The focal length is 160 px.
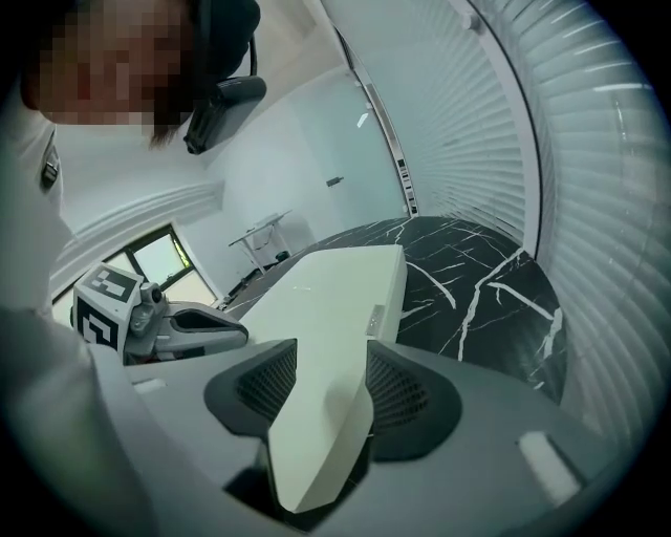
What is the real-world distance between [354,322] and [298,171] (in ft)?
8.032

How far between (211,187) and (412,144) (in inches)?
130.70

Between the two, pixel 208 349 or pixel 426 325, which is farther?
pixel 426 325

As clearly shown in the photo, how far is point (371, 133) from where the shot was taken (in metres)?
1.551

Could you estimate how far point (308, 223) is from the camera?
250.3cm

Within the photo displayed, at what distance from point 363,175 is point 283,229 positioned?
1.589 m

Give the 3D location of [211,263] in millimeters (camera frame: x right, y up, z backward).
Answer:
(-2316, 14, -2612)

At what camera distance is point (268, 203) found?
249.8cm

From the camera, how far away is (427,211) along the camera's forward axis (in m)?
0.892

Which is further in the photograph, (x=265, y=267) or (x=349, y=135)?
(x=265, y=267)

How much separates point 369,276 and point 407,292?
87 mm

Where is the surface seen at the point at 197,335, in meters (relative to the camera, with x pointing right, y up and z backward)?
(-0.144, -0.075, -0.131)

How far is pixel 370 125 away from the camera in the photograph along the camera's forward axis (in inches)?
59.15

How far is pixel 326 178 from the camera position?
1949 millimetres

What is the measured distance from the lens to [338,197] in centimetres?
204.0

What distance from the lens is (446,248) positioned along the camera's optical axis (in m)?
0.292

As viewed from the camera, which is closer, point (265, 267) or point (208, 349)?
point (208, 349)
